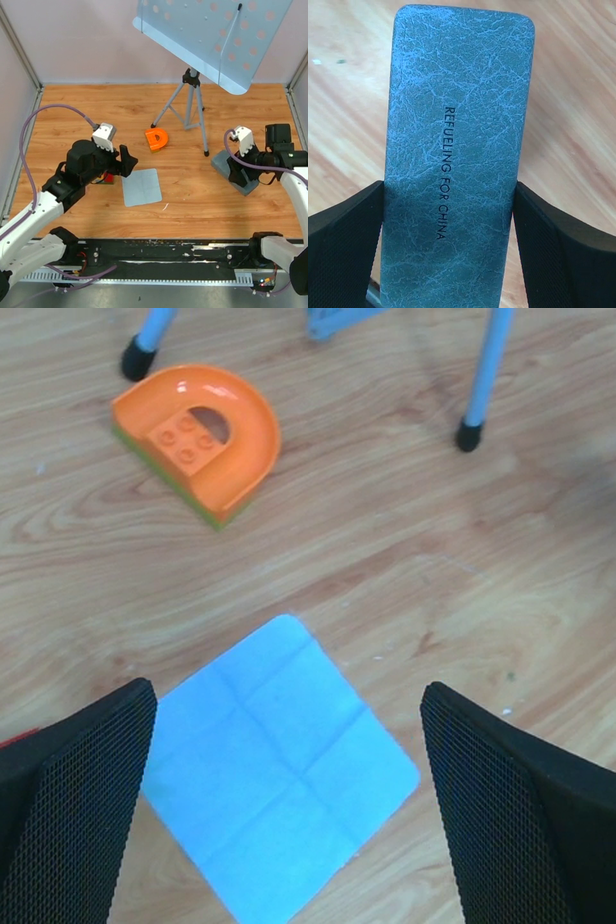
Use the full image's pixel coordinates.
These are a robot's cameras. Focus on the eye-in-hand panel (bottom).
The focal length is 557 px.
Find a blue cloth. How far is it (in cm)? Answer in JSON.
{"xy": [278, 784], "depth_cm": 31.6}
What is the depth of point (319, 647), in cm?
34.9
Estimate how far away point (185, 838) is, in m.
0.295
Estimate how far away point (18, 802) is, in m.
0.076
